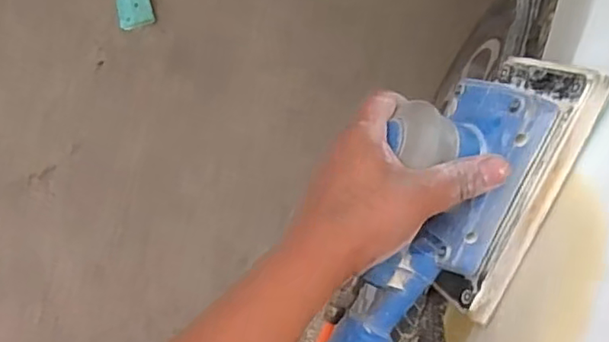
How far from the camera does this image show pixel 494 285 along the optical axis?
393 mm

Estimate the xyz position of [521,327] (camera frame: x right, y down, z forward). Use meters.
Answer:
(0.134, 0.099, 0.379)

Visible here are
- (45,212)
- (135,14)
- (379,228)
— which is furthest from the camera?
(135,14)

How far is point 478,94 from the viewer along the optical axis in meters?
0.408

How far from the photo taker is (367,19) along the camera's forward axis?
1440 millimetres

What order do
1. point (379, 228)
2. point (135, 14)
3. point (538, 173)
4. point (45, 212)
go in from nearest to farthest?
1. point (379, 228)
2. point (538, 173)
3. point (45, 212)
4. point (135, 14)

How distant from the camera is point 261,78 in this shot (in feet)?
4.242

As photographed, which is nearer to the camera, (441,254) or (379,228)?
(379,228)

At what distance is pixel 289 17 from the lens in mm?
1365

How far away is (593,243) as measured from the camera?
0.356 meters

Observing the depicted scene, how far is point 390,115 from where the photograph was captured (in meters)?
0.395

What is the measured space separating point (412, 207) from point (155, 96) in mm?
983

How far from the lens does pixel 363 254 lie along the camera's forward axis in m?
0.339

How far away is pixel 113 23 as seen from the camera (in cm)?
127.6

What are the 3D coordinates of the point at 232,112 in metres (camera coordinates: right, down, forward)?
(-0.159, -0.126, 1.252)

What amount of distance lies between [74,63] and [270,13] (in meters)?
0.457

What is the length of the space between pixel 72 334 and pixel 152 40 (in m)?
0.658

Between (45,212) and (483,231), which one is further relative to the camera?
(45,212)

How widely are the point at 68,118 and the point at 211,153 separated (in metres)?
0.316

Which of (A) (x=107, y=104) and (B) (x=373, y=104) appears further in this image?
(A) (x=107, y=104)

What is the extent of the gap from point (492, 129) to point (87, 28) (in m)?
1.103

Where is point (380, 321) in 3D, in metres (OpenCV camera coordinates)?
(0.051, 0.104, 0.401)
